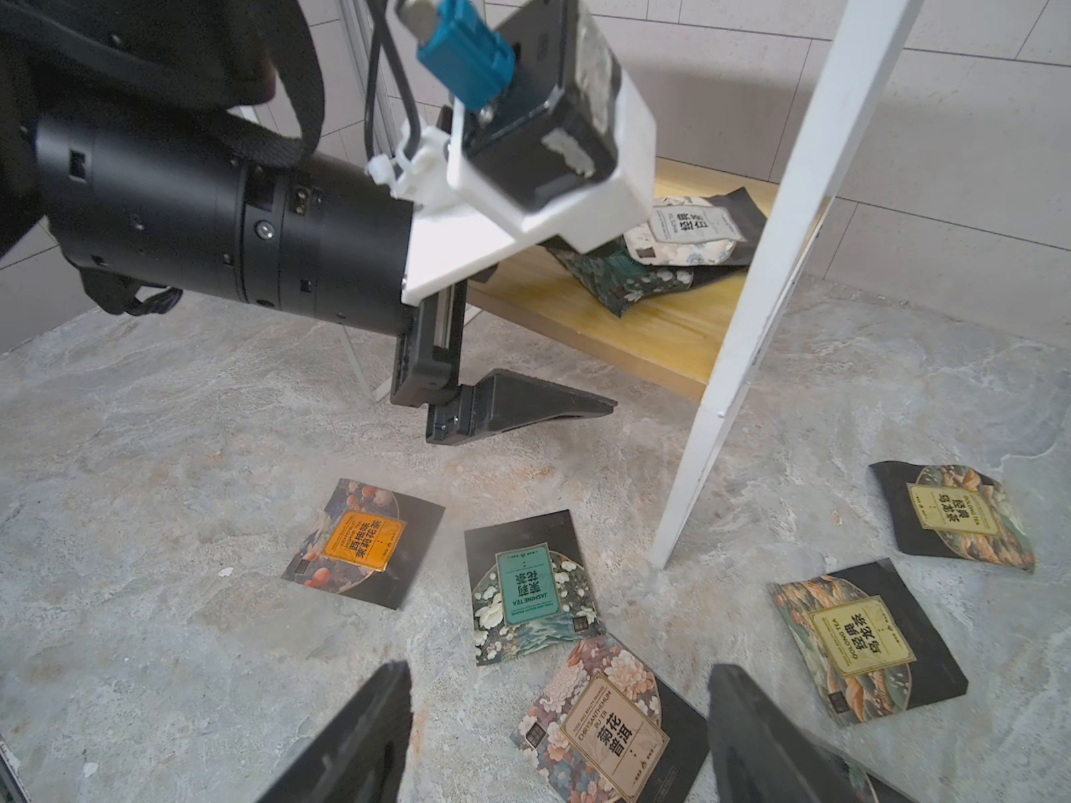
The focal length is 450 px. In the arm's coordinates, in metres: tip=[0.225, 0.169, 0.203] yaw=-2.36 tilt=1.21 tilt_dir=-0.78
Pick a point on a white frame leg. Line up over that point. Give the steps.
White frame leg: pixel (869, 37)
Going straight down, the gripper lands at: (572, 799)
Offset right in the picture ≈ 0.073 m
Offset up in the picture ≈ 0.104 m
Picture right, in the arm's axes = (cos(yaw), sin(yaw)) = (cos(-2.36), sin(-2.36)) = (-0.710, -0.704)
Picture up, in the arm's axes = (-sin(yaw), cos(yaw)) = (0.704, -0.710)
Move = offset right · picture right + offset up · picture up = 0.073 · (-0.710, -0.704) + 0.104 · (0.704, -0.710) = (0.021, -0.125) m
New position = tip + move = (0.225, 0.169) + (0.021, -0.125) = (0.246, 0.044) m
Distance to move = √(0.021² + (-0.125)²) = 0.127 m
Lined up already (within 0.02 m)? 0.127 ≥ 0.02, so no
